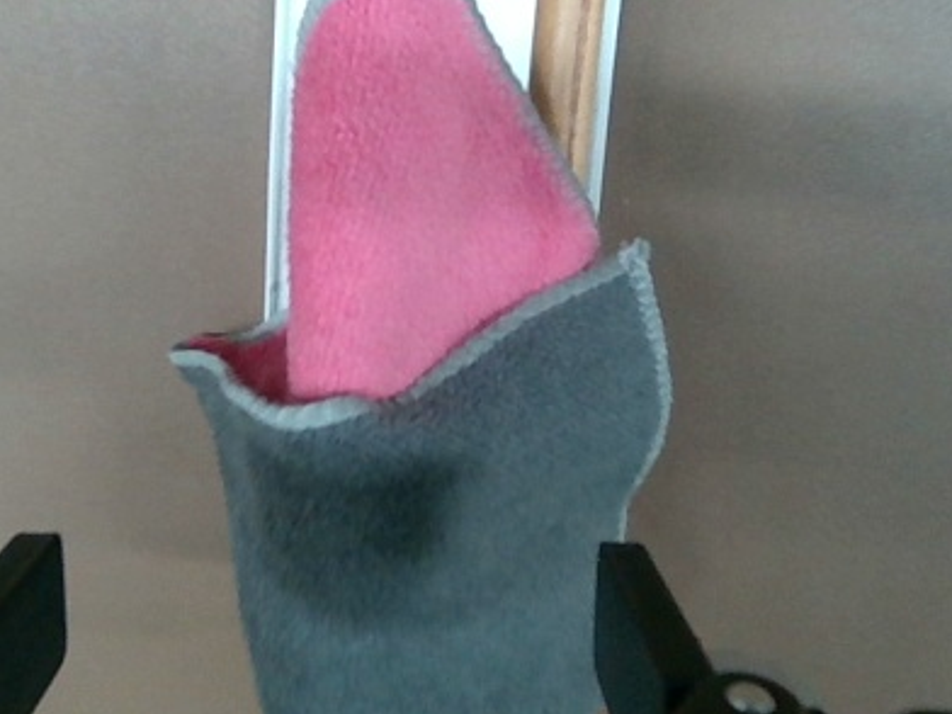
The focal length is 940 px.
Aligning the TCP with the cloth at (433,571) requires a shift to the right.
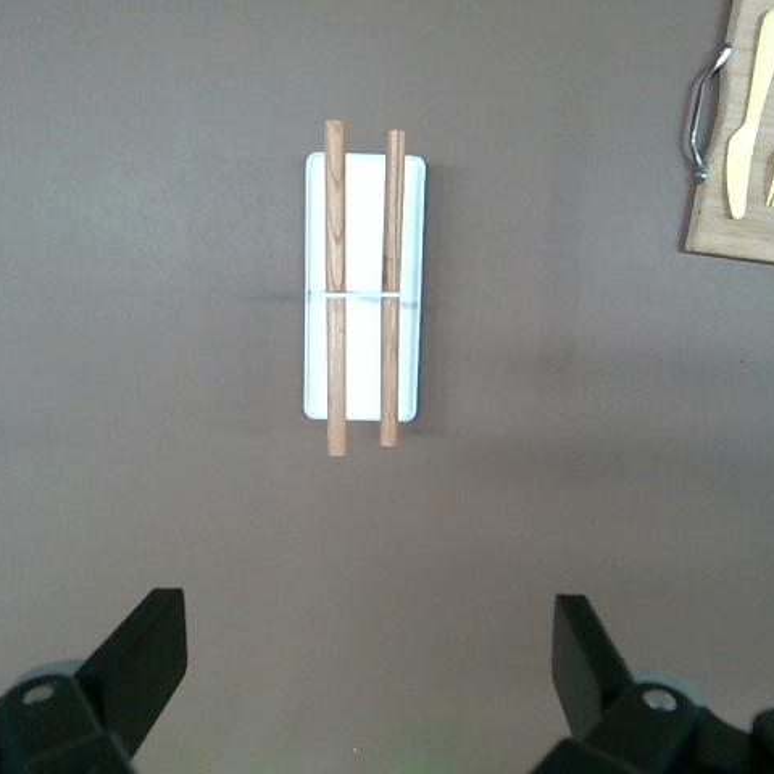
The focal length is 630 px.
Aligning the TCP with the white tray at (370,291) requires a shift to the left.
